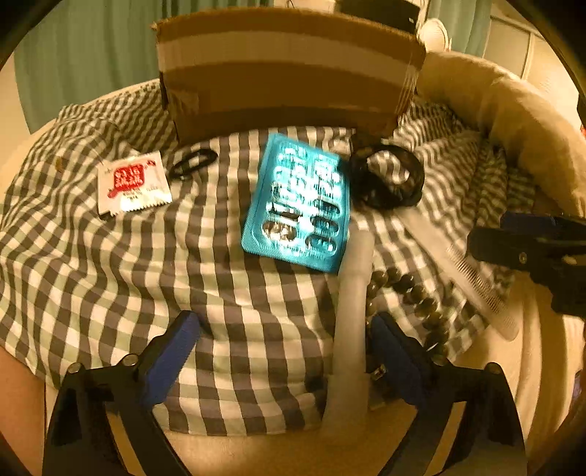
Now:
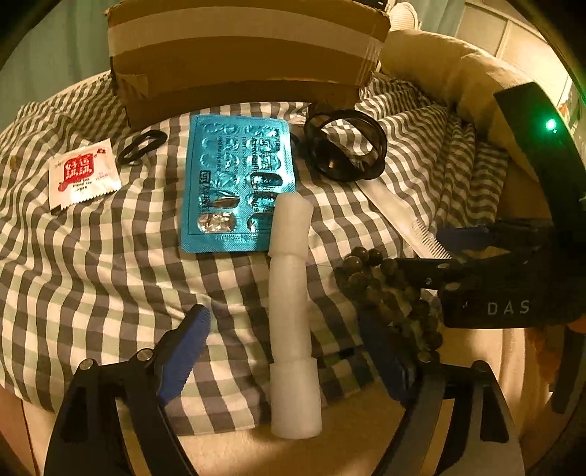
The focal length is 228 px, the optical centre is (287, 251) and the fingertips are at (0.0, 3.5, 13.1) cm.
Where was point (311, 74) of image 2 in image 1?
[353, 102]
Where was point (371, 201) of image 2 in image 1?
[407, 229]
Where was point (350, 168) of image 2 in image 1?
[389, 196]
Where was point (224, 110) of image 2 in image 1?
[273, 132]
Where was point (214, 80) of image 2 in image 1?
[261, 102]
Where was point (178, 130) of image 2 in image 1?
[228, 150]
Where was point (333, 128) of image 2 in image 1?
[375, 158]
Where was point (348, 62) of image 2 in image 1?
[388, 91]
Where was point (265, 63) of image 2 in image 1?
[310, 89]
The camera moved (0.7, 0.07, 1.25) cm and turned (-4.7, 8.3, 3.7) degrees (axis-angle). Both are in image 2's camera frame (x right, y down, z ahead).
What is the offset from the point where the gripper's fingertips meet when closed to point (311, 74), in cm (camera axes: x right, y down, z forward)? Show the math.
In image 1: (353, 102)
Lens distortion: too large to triangulate
Depth ≈ 17.7 cm
Right of the camera ≈ 2.4 cm
Down from the camera ≈ -17.9 cm
Offset = (right, down, depth) - fingertips = (2.4, -17.9, 17.7) - (0.0, 3.5, 13.1) = (2.4, -21.4, 4.6) cm
Between the fingers? no
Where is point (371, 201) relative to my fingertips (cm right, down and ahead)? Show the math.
In image 1: (407, 229)
Lens distortion: too large to triangulate
Depth ≈ 16.8 cm
Right of the camera ≈ 6.6 cm
Down from the camera ≈ -3.9 cm
Offset = (right, down, depth) - fingertips = (6.6, -3.9, 16.8) - (0.0, 3.5, 13.1) = (6.6, -7.4, 3.7) cm
Between the fingers? no
